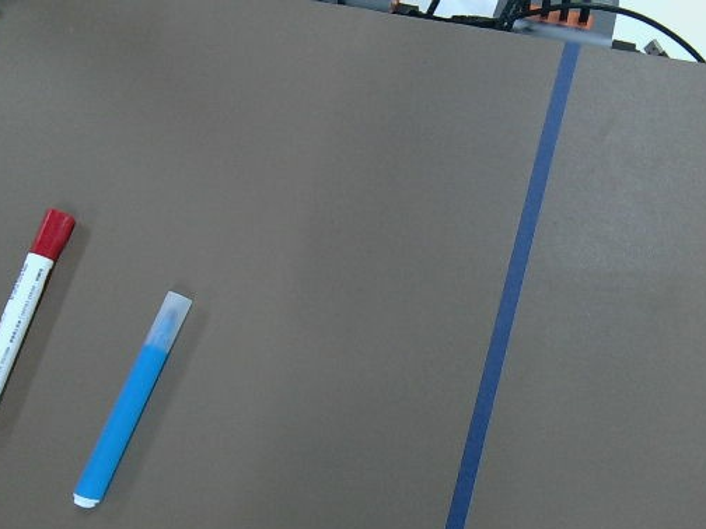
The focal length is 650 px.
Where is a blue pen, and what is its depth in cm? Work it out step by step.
Location: (109, 448)
Edges: (83, 506), (181, 295)
Span in the image = √((181 - 83)² + (506 - 295)²) = 233 px
True span ≈ 13.3 cm
Depth = focal length · true span / span in the image = 650 · 13.3 / 233 = 37.1 cm
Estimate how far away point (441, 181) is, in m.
0.403
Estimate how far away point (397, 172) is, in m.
0.406
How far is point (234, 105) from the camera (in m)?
0.426
